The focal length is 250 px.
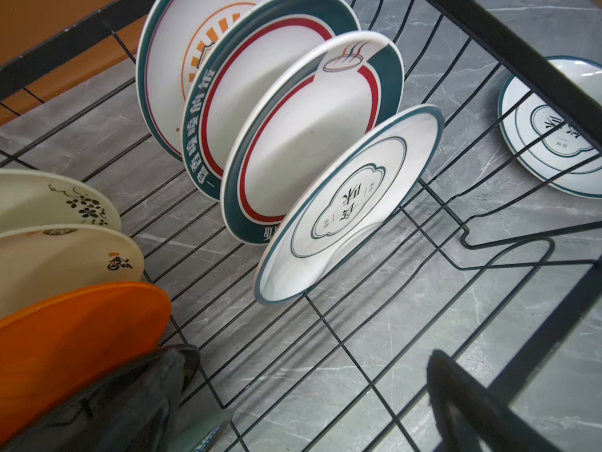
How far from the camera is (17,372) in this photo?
0.164m

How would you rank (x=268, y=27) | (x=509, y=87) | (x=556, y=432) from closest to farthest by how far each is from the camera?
1. (x=268, y=27)
2. (x=556, y=432)
3. (x=509, y=87)

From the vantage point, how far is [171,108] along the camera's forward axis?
0.207m

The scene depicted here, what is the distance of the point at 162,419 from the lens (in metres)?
0.083

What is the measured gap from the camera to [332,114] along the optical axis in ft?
0.638

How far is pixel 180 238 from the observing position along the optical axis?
0.293 m

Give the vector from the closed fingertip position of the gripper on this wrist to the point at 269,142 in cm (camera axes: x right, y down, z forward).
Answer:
(-2.2, -10.2, 7.5)

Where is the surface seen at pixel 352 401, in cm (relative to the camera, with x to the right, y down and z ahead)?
(5.0, 15.9, 24.7)

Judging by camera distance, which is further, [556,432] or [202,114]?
[556,432]

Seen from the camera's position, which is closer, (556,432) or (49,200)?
(49,200)

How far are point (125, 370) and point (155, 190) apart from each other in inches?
7.81

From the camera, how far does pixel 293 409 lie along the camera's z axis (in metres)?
0.248

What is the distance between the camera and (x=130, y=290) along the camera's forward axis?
189 millimetres

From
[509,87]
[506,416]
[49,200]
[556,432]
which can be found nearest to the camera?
[506,416]

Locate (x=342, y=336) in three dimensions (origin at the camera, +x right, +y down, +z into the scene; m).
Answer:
(0.043, 0.107, 0.262)

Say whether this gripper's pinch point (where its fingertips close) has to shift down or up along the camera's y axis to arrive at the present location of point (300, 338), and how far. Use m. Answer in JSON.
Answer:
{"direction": "down", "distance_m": 0.052}

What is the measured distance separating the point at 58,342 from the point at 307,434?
0.214 meters

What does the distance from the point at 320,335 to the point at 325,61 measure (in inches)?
8.95

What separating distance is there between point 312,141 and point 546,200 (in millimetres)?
292

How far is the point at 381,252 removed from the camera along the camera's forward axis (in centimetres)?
28.1

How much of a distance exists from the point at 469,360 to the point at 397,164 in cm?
20.0

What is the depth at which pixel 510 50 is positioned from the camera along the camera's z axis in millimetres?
157

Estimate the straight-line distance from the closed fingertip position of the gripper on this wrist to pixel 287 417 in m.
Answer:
0.195

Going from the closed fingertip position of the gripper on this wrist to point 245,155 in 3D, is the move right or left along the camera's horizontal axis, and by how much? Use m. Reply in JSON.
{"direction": "left", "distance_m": 0.036}

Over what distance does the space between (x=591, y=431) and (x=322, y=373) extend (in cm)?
25.5

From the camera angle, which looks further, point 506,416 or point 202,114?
point 202,114

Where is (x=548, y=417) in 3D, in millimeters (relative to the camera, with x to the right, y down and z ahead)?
(235, 170, 239)
